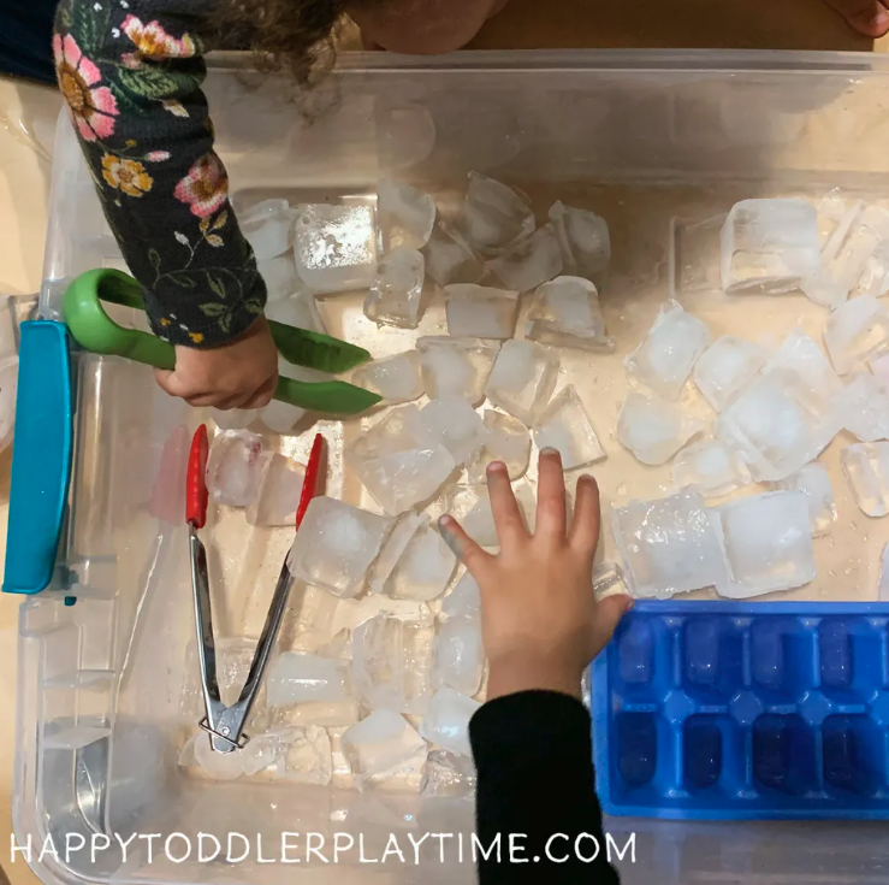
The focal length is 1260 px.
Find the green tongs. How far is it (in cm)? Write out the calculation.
Position in the image: (163, 353)
Endpoints: (61, 302), (379, 396)
Apparent size = sqrt((379 - 61)^2 + (396 - 302)^2) = 332 px
Actual size: about 15.4 cm
Depth = focal length * actual size / apparent size = 1260 * 15.4 / 332 = 58.4 cm
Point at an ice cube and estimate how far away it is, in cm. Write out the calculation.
Position in the image: (778, 425)
Endpoints: (719, 438), (837, 411)
Apparent size = sqrt((837 - 719)^2 + (438 - 411)^2) = 121 px
Actual size: about 6.5 cm
Depth = focal length * actual size / apparent size = 1260 * 6.5 / 121 = 67.7 cm
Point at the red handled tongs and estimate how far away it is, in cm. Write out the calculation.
Position in the image: (195, 518)
Endpoints: (205, 426), (226, 751)
Apparent size = sqrt((226 - 205)^2 + (751 - 426)^2) = 326 px
Actual size: about 16.8 cm
Depth = focal length * actual size / apparent size = 1260 * 16.8 / 326 = 64.9 cm
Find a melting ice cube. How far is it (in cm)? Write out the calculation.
Position in the image: (766, 544)
Endpoints: (747, 597), (786, 491)
Apparent size = sqrt((786 - 747)^2 + (597 - 491)^2) = 113 px
Actual size: about 5.9 cm
Depth = focal length * actual size / apparent size = 1260 * 5.9 / 113 = 65.8 cm
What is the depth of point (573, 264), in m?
0.706
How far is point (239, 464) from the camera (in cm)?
68.5
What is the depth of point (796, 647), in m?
0.637
